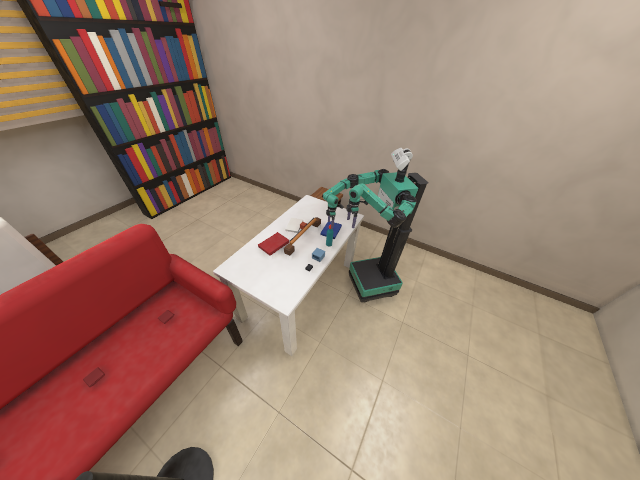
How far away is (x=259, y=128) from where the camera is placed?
332.7 centimetres

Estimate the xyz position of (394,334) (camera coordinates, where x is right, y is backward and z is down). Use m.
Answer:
(0.708, -2.194, 0.899)

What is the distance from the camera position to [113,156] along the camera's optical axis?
8.832ft

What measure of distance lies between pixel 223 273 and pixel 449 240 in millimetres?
2568

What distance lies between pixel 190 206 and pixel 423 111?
3.347m

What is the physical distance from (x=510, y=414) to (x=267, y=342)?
2004mm

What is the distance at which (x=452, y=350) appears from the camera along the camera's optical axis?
210.7 centimetres

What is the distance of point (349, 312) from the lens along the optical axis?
2344 millimetres

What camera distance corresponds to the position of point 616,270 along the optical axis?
214.9cm

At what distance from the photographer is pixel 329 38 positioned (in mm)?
2253

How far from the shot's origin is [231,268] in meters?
1.754

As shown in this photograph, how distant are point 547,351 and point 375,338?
159.2 cm

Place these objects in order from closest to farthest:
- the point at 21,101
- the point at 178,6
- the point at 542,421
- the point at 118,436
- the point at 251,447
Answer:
the point at 118,436, the point at 251,447, the point at 542,421, the point at 21,101, the point at 178,6

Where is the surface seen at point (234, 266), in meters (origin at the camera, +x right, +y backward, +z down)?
(-0.656, -1.770, 0.203)

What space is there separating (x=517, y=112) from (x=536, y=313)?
2.008 meters

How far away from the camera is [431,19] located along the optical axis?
1828 mm

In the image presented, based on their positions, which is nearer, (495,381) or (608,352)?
(495,381)

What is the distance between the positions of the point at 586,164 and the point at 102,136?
460.6 centimetres

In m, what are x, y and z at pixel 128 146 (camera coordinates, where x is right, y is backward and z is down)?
(-2.266, -2.730, -1.106)

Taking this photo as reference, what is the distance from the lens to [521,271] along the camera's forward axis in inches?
102.27

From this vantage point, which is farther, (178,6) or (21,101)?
(178,6)

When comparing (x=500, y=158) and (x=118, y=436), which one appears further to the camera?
(x=500, y=158)

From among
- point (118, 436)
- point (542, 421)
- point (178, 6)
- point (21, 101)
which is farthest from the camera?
point (178, 6)
